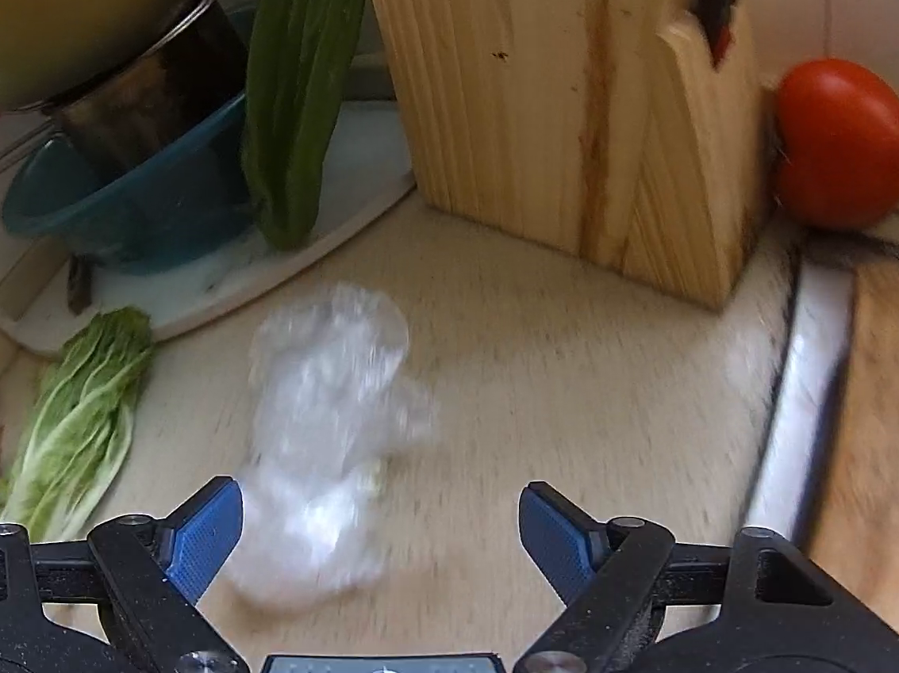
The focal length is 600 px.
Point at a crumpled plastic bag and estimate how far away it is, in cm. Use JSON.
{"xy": [331, 438], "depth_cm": 17.8}
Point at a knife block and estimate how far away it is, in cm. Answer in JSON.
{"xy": [545, 42], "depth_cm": 16.0}
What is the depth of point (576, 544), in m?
0.10
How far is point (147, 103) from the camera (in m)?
0.27
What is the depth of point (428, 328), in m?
0.25
